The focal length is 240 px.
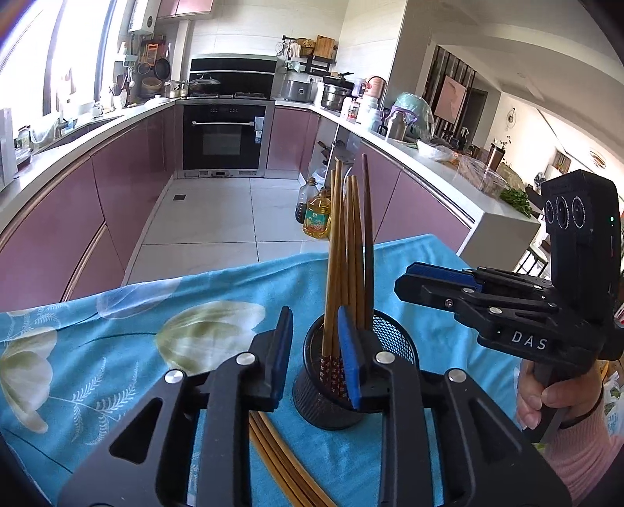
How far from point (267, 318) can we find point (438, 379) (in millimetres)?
232

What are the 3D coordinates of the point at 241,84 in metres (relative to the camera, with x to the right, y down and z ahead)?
(-0.742, -1.696, 1.917)

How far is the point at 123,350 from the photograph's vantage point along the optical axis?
187mm

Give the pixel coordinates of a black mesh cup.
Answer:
(394, 343)

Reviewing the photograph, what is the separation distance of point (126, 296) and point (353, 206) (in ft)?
0.94

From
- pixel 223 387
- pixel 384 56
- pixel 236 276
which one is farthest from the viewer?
pixel 384 56

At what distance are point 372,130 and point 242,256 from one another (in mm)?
1069

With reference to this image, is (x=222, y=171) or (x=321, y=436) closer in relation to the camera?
(x=321, y=436)

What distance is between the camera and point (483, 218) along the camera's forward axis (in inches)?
21.89

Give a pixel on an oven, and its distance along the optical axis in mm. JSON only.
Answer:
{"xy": [224, 137], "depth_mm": 1922}

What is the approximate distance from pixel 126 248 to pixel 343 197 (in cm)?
133.4

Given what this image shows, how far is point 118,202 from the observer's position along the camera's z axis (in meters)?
0.88

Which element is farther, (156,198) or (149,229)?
(156,198)

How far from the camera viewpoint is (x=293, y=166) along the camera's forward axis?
2329mm

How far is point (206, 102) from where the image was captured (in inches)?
64.95

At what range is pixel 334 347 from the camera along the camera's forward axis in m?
0.16

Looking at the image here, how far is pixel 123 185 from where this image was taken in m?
0.92

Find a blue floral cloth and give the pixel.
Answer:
[117, 351]

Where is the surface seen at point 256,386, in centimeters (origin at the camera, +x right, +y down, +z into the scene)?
(-2.0, 4.6, 7.0)

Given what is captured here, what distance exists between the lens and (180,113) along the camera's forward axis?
1618 millimetres
